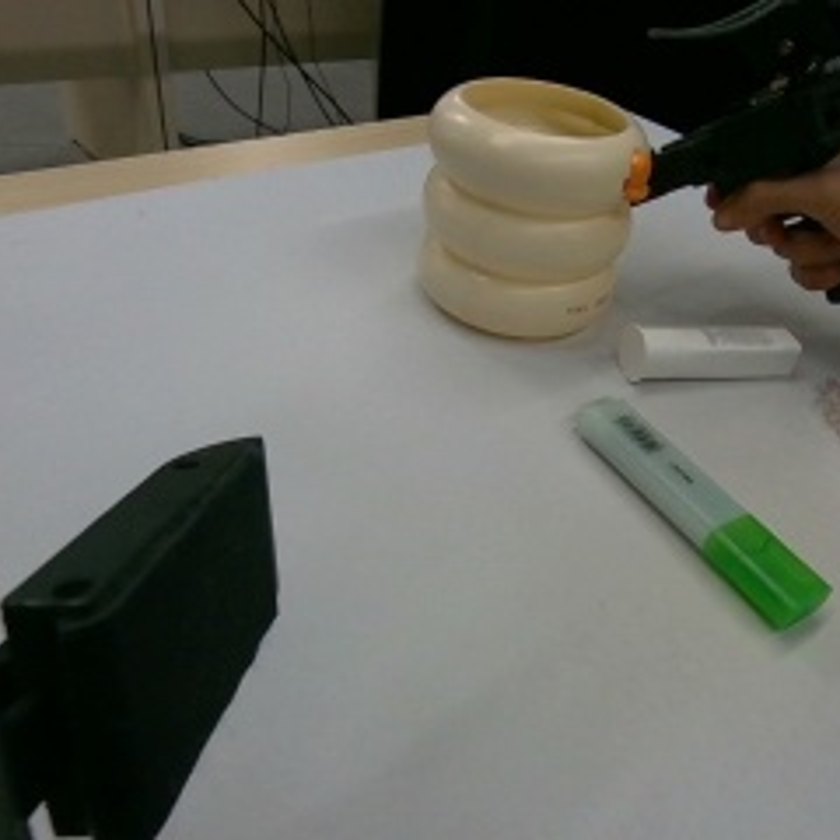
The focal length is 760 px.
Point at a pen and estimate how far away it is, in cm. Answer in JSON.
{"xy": [736, 544], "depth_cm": 26.7}
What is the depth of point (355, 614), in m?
0.239
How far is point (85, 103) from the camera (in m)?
1.797
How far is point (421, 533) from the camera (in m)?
0.269
